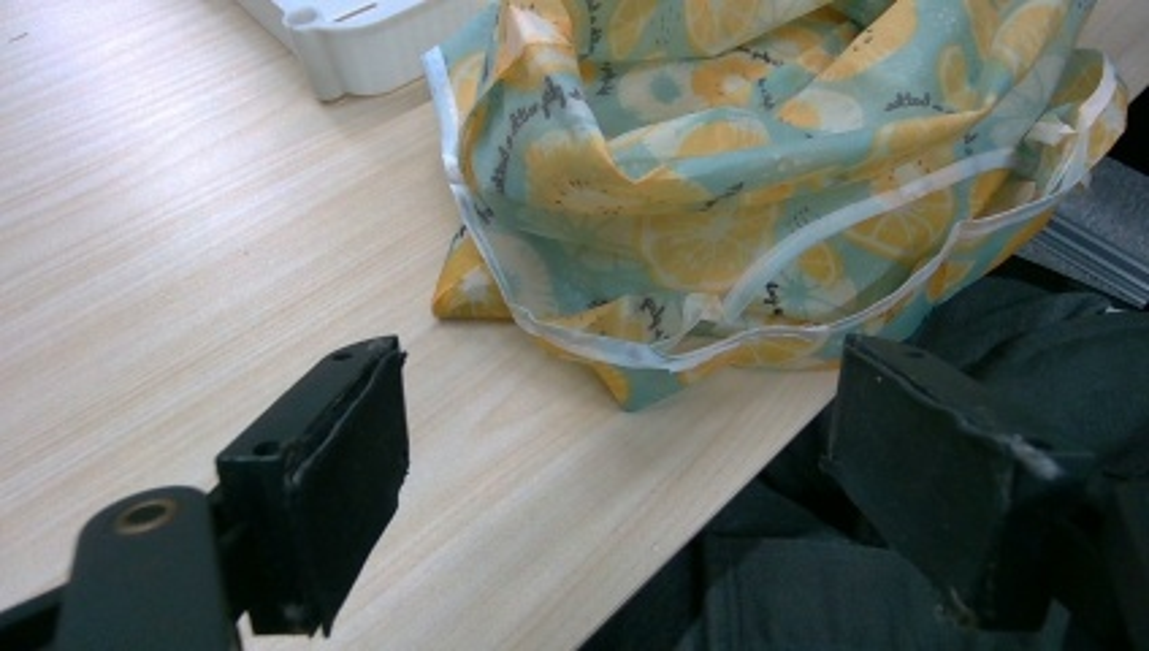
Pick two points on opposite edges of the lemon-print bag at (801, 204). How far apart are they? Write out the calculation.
Actual size ≈ 20.9 cm
Endpoints: (459, 204), (1052, 204)
Size in the image = 1052 - 459 = 593 px
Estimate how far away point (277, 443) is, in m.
0.068
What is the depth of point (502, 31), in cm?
15.5
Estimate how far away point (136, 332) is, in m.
0.204
